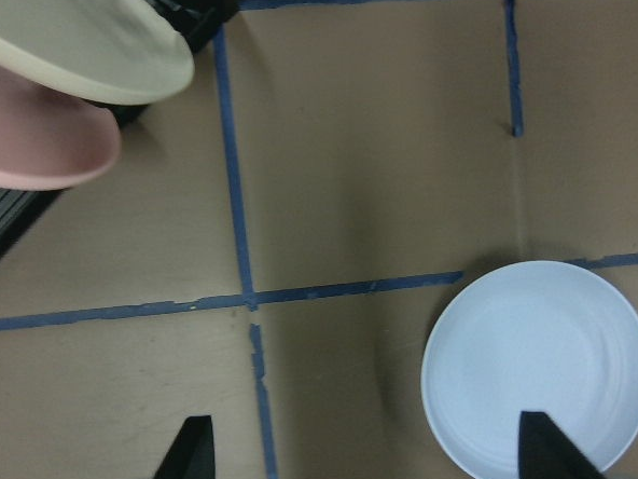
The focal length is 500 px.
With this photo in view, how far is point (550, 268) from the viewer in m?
0.423

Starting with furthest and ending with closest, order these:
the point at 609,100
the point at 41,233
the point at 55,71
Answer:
the point at 609,100 → the point at 41,233 → the point at 55,71

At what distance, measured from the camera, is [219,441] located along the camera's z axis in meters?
0.431

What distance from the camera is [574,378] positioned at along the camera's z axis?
448 millimetres

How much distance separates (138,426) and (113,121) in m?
0.255

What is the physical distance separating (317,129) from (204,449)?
328mm

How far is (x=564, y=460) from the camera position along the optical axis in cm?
11.9

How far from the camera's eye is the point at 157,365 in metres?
0.426

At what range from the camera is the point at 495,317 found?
0.441m

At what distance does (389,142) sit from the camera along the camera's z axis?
0.431 m

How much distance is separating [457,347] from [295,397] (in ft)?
0.487

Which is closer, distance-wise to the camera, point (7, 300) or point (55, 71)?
point (55, 71)

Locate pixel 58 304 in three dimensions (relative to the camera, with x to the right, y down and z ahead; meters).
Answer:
(-0.218, 0.055, 0.419)

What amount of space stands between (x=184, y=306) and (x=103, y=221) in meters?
0.097

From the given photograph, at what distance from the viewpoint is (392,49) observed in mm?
429

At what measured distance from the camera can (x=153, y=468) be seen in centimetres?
42.9

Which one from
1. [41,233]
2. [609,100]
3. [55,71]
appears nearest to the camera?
[55,71]

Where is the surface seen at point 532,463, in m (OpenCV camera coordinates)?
(0.059, 0.062, 0.137)

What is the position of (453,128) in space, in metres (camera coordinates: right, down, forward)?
(0.116, -0.096, 0.434)

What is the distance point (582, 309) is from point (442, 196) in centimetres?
16.1

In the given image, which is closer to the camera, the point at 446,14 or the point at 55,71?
the point at 55,71

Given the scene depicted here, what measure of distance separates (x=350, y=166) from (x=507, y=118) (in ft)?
0.471
